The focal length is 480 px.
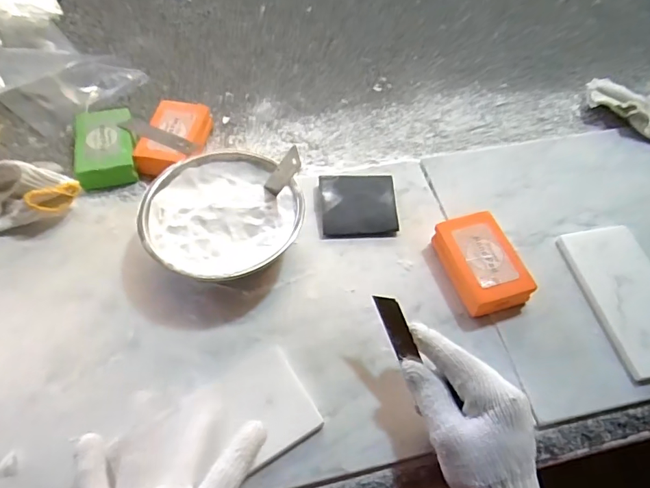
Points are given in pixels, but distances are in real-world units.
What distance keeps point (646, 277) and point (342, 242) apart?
0.969ft

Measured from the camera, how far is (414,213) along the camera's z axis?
508mm

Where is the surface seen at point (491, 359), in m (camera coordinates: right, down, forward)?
(0.145, 0.101, 0.412)

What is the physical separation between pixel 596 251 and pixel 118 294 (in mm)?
470

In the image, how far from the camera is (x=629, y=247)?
1.567 feet

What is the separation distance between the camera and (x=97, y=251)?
1.539 ft

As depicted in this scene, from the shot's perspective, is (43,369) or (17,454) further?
(43,369)

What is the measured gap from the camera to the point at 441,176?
54.9 cm

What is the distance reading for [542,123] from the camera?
620 mm

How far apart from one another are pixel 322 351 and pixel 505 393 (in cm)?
15.6

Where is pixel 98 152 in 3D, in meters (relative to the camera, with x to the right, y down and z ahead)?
(-0.245, -0.099, 0.520)

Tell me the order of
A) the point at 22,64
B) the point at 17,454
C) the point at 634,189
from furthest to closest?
1. the point at 22,64
2. the point at 634,189
3. the point at 17,454

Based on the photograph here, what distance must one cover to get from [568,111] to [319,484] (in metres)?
0.565

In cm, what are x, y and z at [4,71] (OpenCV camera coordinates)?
(-39.6, -21.3, 59.5)

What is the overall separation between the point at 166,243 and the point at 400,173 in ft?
0.888

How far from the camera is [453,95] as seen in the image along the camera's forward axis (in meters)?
0.648

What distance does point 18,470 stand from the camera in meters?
0.359

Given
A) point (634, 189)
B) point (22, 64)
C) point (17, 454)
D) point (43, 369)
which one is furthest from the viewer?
point (22, 64)

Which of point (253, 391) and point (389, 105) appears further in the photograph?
point (389, 105)

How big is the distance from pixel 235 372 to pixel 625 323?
13.76 inches

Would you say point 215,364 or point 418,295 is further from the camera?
point 418,295

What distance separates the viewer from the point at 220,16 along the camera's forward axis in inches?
29.10

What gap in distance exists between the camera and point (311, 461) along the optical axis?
0.368 meters
